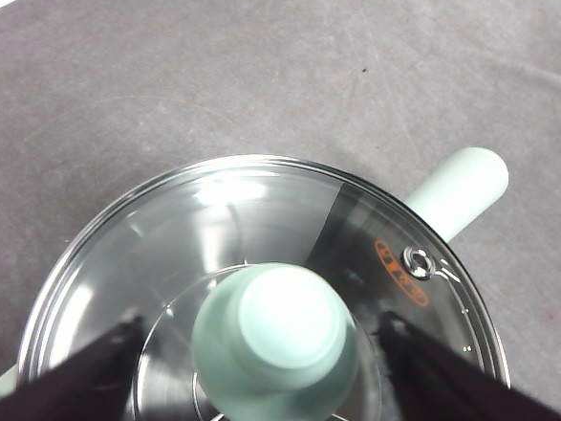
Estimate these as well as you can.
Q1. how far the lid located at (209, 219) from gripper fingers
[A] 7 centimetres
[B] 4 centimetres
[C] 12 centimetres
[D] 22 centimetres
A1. A

